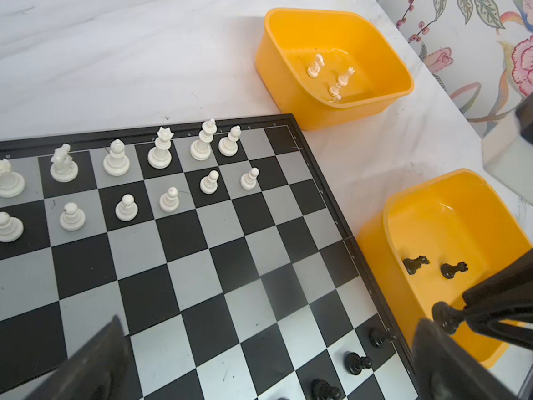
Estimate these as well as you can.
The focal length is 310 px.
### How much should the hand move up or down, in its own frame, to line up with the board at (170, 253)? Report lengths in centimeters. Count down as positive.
8.4

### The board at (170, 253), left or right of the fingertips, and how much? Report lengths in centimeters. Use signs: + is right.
-8.0

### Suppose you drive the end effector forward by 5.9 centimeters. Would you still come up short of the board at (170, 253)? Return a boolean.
True

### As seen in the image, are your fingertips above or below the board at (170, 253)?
Below

